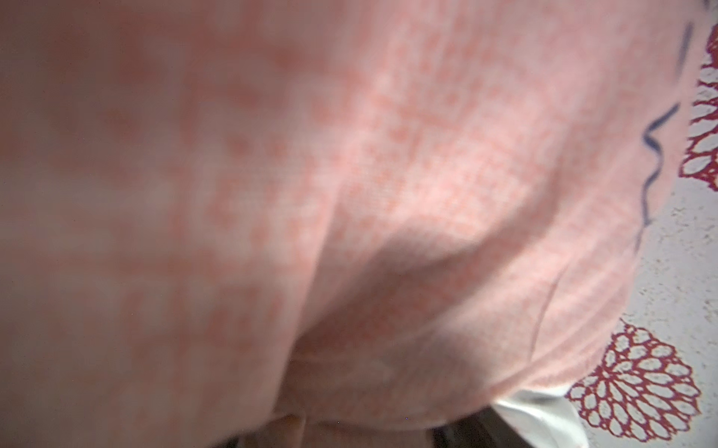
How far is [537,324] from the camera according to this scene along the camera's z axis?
80 mm

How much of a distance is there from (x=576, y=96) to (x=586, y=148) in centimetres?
1.5

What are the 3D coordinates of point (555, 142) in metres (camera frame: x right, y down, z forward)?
(0.052, -0.019, 0.063)

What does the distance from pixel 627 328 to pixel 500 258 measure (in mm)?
523

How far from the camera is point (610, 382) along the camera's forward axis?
39.6 cm

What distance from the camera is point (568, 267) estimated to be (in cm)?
7.6

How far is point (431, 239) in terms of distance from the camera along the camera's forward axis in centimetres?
6.4

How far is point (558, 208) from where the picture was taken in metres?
0.068

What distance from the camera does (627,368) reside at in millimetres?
384

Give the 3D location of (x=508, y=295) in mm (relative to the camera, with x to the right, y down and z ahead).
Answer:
(48, 20, 74)

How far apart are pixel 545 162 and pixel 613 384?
1.828ft

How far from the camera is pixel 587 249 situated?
74 millimetres

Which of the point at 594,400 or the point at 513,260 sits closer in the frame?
the point at 513,260

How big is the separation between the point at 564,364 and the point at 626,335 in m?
0.473

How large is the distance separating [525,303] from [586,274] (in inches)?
0.84

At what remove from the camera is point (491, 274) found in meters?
0.070

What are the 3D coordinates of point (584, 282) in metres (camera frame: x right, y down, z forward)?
(0.074, 0.018, 0.078)

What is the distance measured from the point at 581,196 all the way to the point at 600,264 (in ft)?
0.082

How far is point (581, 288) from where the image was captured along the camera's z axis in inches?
3.09
